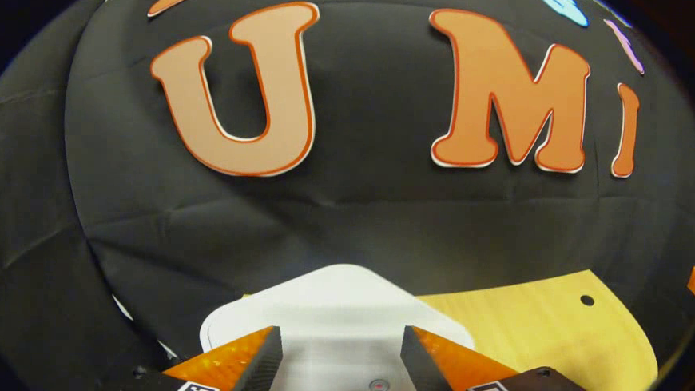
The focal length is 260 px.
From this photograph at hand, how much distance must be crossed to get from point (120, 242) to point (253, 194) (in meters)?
0.388

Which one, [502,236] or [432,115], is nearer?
[432,115]

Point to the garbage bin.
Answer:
(337, 330)

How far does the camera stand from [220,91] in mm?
332

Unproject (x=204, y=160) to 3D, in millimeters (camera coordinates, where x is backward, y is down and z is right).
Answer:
(-388, -75, -244)

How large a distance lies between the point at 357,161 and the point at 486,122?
214 millimetres

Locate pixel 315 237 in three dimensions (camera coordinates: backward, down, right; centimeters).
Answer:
(-47.8, 9.1, -6.2)

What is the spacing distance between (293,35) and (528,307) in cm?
79.6

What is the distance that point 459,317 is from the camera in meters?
0.502

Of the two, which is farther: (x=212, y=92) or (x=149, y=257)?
(x=149, y=257)

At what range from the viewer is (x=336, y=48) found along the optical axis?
303 mm

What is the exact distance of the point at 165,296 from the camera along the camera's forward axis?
19.64 inches

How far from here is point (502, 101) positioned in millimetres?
314

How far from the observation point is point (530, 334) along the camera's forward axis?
39.4 centimetres

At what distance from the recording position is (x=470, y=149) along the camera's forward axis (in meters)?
0.362

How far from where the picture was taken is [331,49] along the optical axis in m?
0.304

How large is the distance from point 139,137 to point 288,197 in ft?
1.089

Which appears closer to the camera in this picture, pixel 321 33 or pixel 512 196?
pixel 321 33
